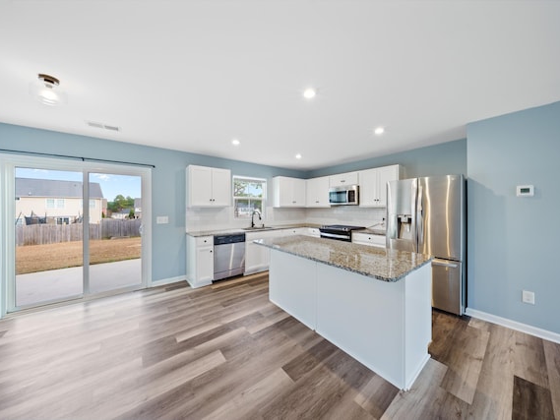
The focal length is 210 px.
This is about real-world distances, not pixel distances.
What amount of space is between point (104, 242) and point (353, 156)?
471 centimetres

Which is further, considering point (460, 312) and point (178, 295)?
point (178, 295)

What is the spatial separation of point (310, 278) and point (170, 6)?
240 cm

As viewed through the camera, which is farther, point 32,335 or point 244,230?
point 244,230

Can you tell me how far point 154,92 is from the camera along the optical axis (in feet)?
6.68

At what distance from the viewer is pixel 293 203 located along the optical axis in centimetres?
537

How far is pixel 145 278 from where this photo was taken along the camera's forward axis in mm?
3652

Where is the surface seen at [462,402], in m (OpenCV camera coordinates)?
(1.29, 1.36, 1.42)

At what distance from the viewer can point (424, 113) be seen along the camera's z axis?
7.68 ft

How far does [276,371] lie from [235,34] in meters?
2.53

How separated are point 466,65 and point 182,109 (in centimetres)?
263

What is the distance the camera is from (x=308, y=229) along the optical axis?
16.7 feet

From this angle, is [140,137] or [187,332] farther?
[140,137]

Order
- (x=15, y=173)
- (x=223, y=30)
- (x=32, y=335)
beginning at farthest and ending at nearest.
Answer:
(x=15, y=173) → (x=32, y=335) → (x=223, y=30)

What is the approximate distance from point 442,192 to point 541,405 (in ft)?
6.68

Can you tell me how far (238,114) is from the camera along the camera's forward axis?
2.47 m

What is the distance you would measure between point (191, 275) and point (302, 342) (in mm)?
2486

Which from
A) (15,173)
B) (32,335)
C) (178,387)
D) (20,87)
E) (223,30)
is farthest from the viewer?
(15,173)

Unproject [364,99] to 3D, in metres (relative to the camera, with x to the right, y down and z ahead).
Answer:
(0.86, -1.11, 2.08)

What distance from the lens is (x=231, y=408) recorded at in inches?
57.6

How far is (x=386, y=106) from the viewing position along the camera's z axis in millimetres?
2208

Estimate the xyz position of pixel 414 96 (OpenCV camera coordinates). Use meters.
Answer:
(1.32, -1.11, 1.99)

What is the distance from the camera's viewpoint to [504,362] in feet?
5.81
